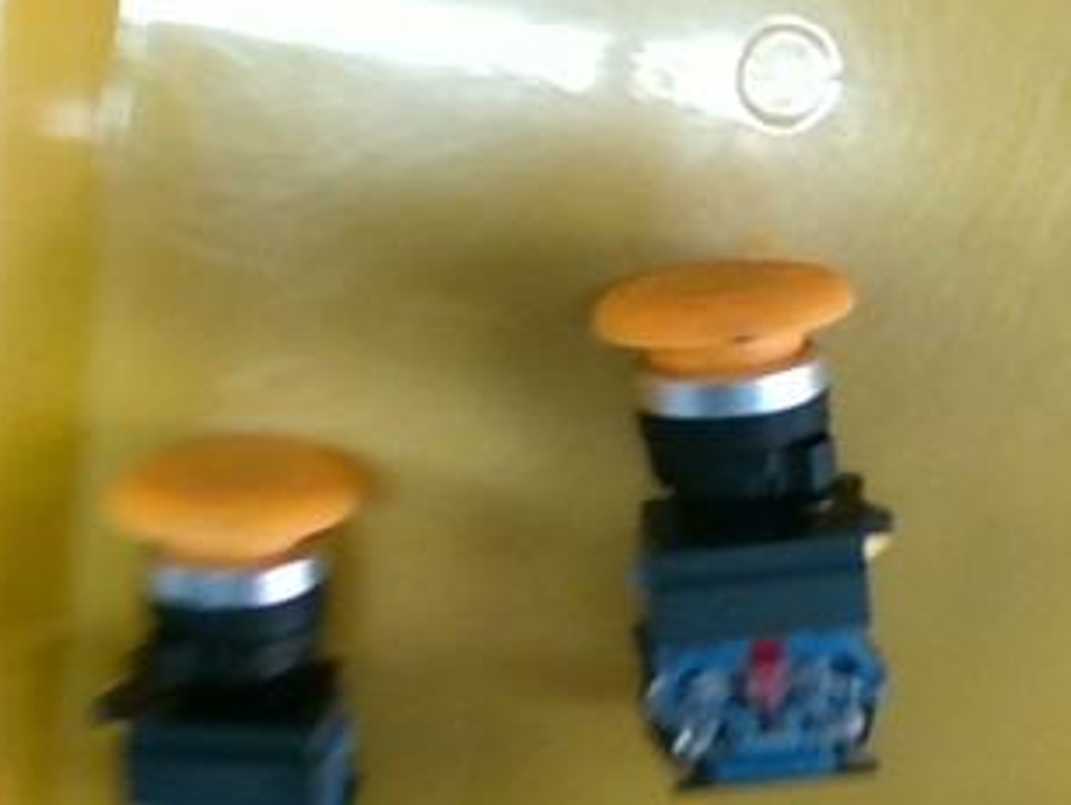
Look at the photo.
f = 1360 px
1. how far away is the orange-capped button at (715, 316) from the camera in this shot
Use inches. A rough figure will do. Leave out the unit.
8
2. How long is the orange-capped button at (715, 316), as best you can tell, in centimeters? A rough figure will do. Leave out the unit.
4
